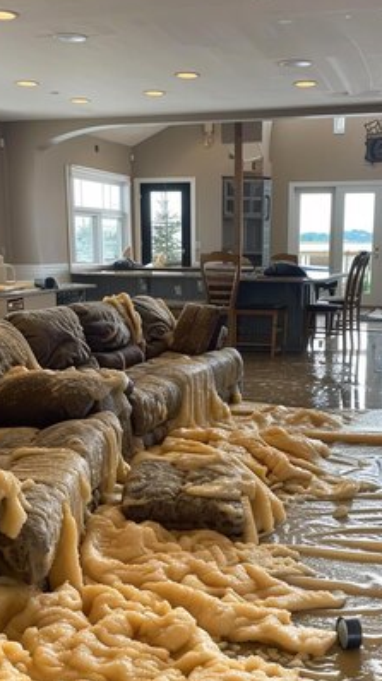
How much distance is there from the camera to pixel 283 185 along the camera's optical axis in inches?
498

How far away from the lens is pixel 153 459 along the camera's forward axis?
3.45 m

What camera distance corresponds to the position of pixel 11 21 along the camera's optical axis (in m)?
4.94

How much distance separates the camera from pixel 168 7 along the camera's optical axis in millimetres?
4561

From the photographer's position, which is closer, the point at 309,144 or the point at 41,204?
the point at 41,204

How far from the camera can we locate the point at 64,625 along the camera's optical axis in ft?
6.78

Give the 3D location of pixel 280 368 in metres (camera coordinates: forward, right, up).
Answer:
(7.04, 0.81, -0.26)

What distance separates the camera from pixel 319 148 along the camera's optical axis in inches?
492

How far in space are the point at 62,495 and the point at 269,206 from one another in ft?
34.6

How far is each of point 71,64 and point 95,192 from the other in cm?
484

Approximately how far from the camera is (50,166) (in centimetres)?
945

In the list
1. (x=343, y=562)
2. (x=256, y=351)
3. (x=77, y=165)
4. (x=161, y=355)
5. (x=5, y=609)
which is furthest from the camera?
(x=77, y=165)

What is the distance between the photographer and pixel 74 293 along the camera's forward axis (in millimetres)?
8181

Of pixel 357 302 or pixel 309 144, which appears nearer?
pixel 357 302

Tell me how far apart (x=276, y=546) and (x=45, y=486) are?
93cm

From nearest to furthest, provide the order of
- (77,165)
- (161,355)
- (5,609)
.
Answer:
(5,609)
(161,355)
(77,165)

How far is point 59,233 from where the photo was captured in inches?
376

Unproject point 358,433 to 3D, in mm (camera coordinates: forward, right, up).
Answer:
(4497, 985, -547)

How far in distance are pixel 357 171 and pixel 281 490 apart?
9.73 metres

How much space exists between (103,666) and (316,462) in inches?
87.2

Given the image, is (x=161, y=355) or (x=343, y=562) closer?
(x=343, y=562)

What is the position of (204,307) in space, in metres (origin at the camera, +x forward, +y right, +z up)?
(5.66, 0.10, 0.24)

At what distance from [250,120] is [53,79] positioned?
7.66ft
